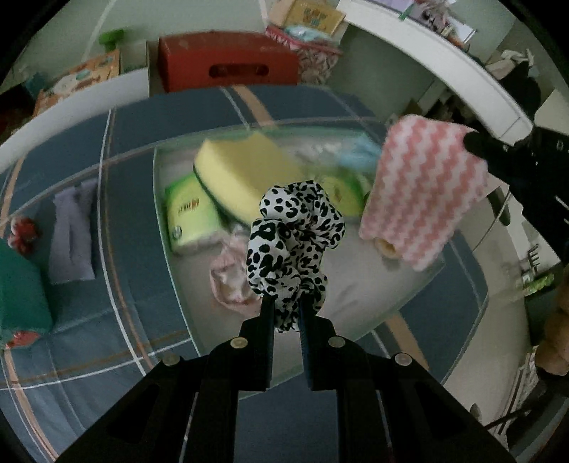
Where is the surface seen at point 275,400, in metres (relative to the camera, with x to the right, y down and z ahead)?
(-0.007, 0.127, 0.147)

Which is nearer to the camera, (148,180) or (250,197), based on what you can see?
(250,197)

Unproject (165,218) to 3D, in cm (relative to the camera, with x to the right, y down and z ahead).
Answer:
(-9.7, -2.2, 16.1)

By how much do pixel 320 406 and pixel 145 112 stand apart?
424mm

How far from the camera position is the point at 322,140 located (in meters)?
0.277

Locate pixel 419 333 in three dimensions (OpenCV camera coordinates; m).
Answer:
(0.163, 0.107, 0.210)

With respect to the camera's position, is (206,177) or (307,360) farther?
(206,177)

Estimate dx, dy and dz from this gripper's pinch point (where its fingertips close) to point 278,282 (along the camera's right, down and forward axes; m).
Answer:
(-0.003, -0.015, -0.017)

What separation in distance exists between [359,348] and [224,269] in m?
0.110

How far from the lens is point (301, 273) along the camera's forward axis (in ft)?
0.411

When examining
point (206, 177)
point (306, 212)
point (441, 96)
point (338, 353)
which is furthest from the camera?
point (441, 96)

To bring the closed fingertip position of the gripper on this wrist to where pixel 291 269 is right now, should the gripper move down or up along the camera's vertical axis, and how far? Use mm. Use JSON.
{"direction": "up", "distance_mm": 22}

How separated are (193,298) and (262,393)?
0.315ft

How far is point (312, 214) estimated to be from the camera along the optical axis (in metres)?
0.123

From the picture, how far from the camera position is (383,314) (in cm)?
20.1

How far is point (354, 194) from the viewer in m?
0.225

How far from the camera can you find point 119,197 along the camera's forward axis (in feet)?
0.569

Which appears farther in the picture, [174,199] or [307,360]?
[174,199]

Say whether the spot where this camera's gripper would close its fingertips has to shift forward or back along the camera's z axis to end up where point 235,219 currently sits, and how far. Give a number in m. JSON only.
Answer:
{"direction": "forward", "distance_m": 0.029}

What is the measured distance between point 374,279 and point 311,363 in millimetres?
174

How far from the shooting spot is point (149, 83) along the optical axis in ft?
0.850

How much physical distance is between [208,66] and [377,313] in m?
0.530

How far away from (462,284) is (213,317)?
37.1 centimetres

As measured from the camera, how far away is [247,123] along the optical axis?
0.881 ft

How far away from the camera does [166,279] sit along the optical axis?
16.1 cm

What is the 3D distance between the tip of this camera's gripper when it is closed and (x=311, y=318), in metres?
0.035

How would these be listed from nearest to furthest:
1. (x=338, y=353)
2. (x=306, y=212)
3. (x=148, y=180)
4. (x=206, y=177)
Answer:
(x=338, y=353)
(x=306, y=212)
(x=206, y=177)
(x=148, y=180)
